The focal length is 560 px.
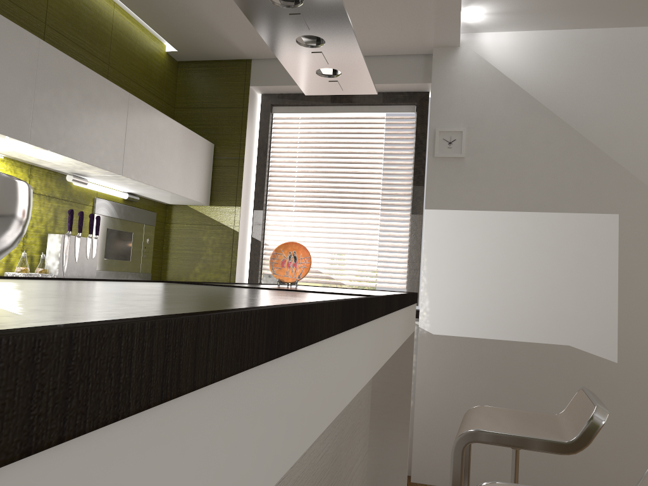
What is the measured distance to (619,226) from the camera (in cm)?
320

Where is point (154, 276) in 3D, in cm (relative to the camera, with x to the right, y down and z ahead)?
(-117, 23, 385)

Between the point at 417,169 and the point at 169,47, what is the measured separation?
6.20 ft

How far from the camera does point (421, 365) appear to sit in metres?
3.39

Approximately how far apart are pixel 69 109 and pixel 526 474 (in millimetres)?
3061

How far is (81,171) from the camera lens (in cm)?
281

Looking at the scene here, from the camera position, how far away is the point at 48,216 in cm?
282

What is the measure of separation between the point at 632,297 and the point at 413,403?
141 cm

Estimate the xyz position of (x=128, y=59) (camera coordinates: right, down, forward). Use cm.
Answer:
(-120, -112, 343)

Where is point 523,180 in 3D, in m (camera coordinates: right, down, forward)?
(1.19, -0.38, 3.34)

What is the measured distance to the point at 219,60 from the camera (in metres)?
3.97

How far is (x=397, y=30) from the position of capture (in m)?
3.31

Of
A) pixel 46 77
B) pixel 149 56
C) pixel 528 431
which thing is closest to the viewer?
pixel 528 431

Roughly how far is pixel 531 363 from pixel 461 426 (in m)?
1.57

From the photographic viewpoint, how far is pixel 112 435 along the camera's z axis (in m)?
0.31

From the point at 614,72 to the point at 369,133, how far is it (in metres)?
1.53

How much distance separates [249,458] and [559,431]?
1516mm

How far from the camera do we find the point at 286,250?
241 centimetres

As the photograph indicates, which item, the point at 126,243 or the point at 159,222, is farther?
the point at 159,222

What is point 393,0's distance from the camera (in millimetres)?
2971

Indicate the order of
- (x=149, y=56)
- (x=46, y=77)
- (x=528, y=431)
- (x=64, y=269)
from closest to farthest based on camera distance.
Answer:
(x=528, y=431)
(x=46, y=77)
(x=64, y=269)
(x=149, y=56)

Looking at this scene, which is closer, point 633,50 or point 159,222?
point 633,50

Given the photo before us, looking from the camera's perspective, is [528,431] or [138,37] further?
[138,37]
